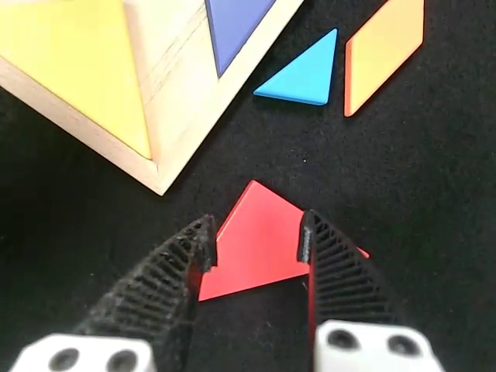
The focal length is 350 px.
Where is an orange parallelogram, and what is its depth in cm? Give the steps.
Pixel: (386, 51)
Opposite edges: (357, 31), (396, 69)
Span in the image = sqrt((396 - 357)^2 + (69 - 31)^2) = 54 px
Real span ≈ 2.5 cm
Depth = focal length * real span / span in the image = 350 * 2.5 / 54 = 16.2 cm
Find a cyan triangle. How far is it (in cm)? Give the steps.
Pixel: (306, 74)
Opposite edges: (294, 60), (327, 102)
Span in the image = sqrt((327 - 294)^2 + (102 - 60)^2) = 53 px
Real span ≈ 2.5 cm
Depth = focal length * real span / span in the image = 350 * 2.5 / 53 = 16.5 cm
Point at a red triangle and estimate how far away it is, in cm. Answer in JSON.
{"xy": [259, 247], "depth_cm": 16.5}
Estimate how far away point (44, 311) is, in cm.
16.2
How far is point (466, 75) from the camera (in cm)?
17.7
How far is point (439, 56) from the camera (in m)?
0.175
